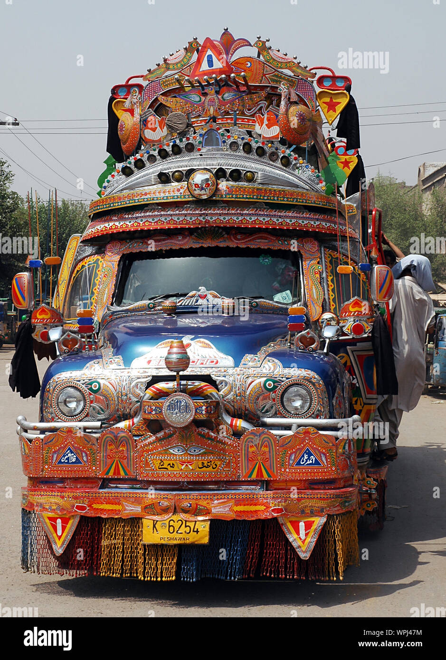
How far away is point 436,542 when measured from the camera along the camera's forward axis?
7.14 meters

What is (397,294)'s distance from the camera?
789 centimetres

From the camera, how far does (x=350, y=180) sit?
32.2ft

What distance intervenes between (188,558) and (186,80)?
480 centimetres

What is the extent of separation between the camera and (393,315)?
791cm

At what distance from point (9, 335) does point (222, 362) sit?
33.3 m

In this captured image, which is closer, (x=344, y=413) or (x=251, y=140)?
(x=344, y=413)

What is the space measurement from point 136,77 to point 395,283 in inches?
153

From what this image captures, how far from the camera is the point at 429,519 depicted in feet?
26.1

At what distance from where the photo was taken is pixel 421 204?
217 feet

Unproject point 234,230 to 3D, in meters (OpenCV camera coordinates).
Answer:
(0.10, -0.82, 7.16)

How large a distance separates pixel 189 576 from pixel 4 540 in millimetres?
2244

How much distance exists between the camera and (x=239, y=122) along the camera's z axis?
820 centimetres

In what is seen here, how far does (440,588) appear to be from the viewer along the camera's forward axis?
19.0ft

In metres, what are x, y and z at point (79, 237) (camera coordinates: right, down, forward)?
(-1.31, -0.84, 7.88)

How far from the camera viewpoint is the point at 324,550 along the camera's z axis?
5.48 meters

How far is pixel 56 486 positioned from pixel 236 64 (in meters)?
4.77

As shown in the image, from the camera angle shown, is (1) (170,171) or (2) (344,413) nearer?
(2) (344,413)

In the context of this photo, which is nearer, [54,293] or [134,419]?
[134,419]

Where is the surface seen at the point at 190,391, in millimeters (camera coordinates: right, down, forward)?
(-200, 383, 5363)
